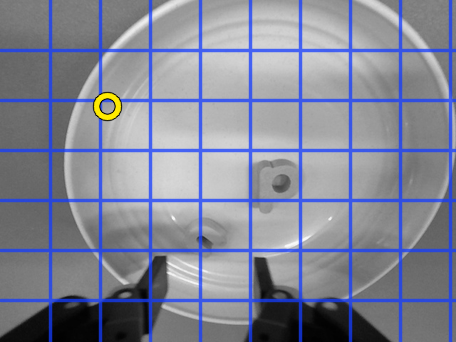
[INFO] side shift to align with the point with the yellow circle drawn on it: left 0.046 metres
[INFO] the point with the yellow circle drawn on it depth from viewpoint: 0.127 metres
